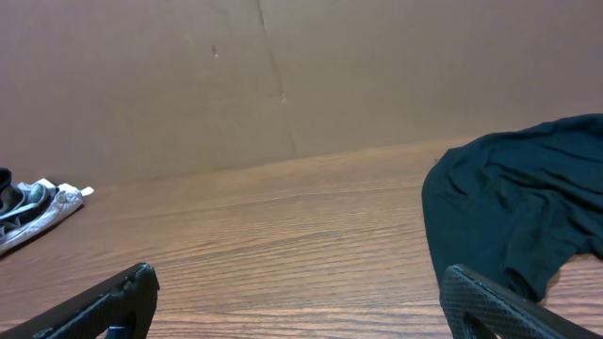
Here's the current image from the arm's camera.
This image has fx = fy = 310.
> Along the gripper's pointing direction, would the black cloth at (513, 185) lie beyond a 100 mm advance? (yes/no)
Yes
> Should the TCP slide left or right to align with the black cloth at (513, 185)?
Right
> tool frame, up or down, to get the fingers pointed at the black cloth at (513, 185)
Down
